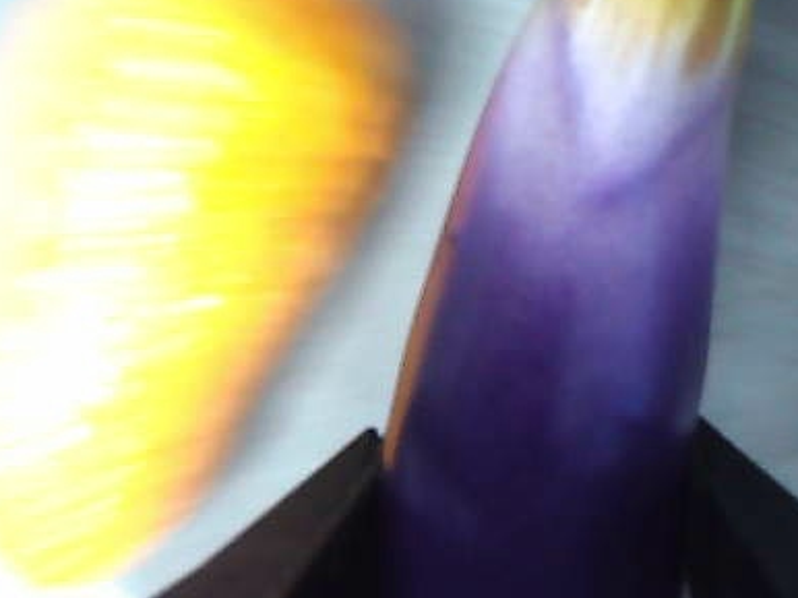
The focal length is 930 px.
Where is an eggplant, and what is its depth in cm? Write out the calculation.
Pixel: (563, 361)
Opposite edges: (441, 237), (713, 265)
Apparent size = √((713 - 441)² + (265 - 237)²) = 273 px
Actual size ≈ 2.9 cm
Distance from the camera = focal length × actual size / apparent size = 930 × 2.9 / 273 = 9.9 cm
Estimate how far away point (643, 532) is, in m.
0.10
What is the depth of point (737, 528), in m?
0.09
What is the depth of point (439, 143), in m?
0.16
